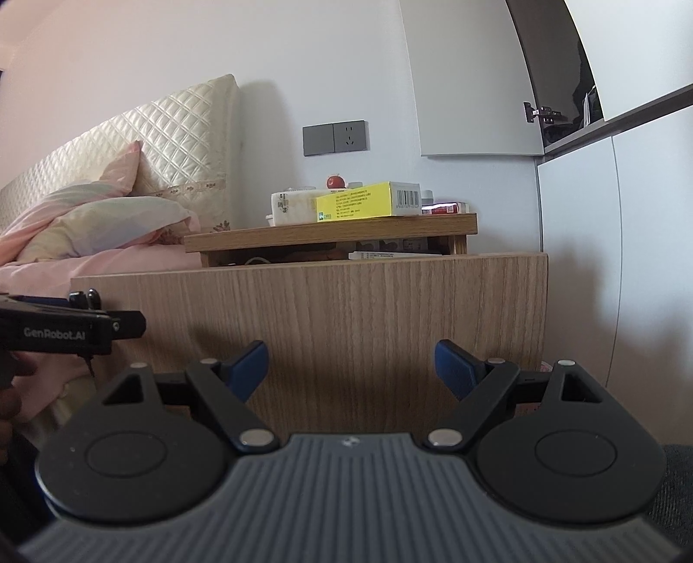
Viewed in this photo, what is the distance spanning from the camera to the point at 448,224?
360 millimetres

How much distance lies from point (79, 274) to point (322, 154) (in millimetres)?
664

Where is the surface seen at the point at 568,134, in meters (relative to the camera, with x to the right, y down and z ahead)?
(0.544, -0.336, 0.622)

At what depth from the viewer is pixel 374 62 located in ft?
2.538

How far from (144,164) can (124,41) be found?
783 millimetres

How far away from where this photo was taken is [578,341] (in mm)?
575

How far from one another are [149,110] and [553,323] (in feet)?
4.274

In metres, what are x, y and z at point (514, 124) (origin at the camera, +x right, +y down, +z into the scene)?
(0.435, -0.383, 0.720)

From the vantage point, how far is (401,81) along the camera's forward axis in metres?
0.772

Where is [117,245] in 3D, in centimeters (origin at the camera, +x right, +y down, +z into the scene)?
(-43.5, -4.2, 48.1)

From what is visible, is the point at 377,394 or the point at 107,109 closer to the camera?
the point at 377,394

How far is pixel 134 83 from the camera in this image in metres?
0.864

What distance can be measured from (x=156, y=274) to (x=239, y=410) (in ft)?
0.566

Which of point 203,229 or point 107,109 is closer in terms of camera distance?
point 203,229

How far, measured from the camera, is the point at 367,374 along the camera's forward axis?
15.8 centimetres

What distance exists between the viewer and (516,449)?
0.050 meters

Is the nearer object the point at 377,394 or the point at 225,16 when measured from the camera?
the point at 377,394

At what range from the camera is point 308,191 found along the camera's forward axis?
19.62 inches

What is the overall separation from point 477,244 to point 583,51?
71.9 centimetres

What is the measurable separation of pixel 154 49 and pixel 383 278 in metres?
1.333

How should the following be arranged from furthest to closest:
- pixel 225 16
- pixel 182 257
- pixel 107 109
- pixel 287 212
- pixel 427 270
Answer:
1. pixel 107 109
2. pixel 225 16
3. pixel 182 257
4. pixel 287 212
5. pixel 427 270

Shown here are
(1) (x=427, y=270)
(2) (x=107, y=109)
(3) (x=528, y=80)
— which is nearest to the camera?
(1) (x=427, y=270)

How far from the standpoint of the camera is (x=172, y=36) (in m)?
0.825
